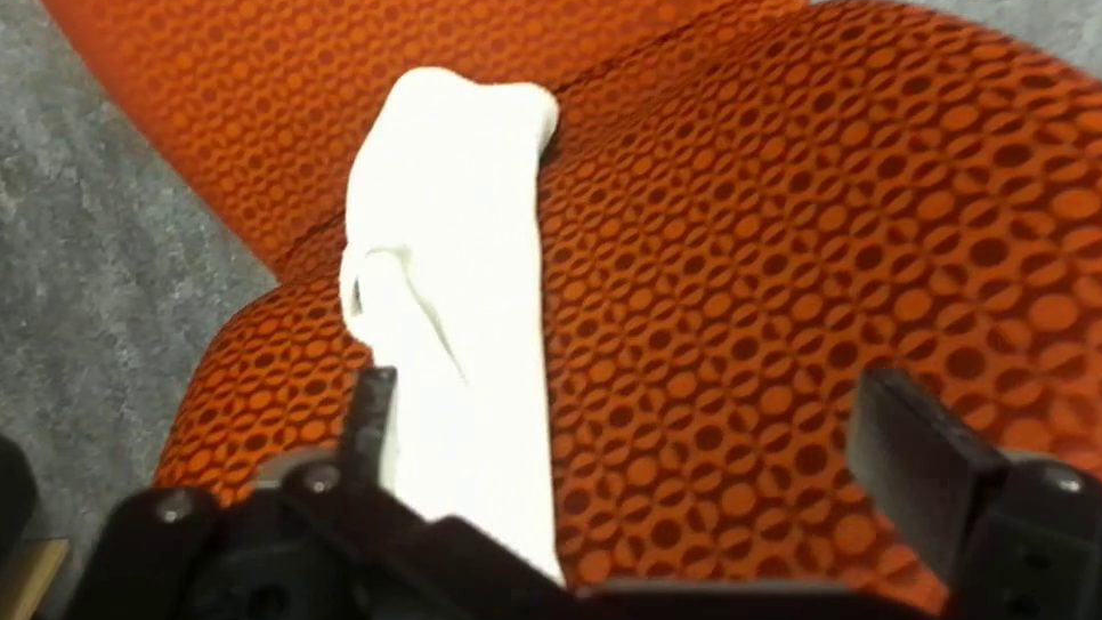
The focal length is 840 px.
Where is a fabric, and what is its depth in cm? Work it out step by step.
Location: (456, 208)
Opposite edges: (347, 327), (541, 325)
Span in the image = √((541 - 347)² + (327 - 325)²) = 194 px
Actual span ≈ 10.3 cm
Depth = focal length · actual span / span in the image = 840 · 10.3 / 194 = 44.6 cm
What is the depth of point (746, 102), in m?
0.422
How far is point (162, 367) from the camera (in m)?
1.411
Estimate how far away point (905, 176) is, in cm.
33.0
